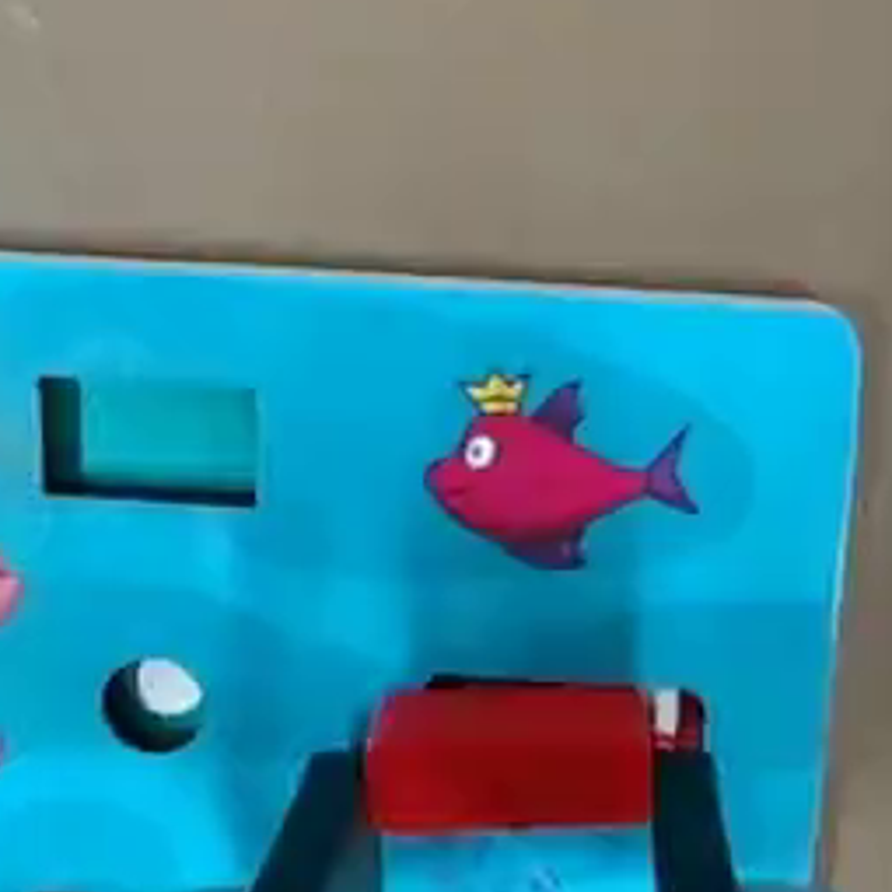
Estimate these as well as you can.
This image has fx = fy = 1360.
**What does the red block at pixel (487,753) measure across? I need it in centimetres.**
1.6 cm

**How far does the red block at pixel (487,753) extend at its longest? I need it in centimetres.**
3.1 cm

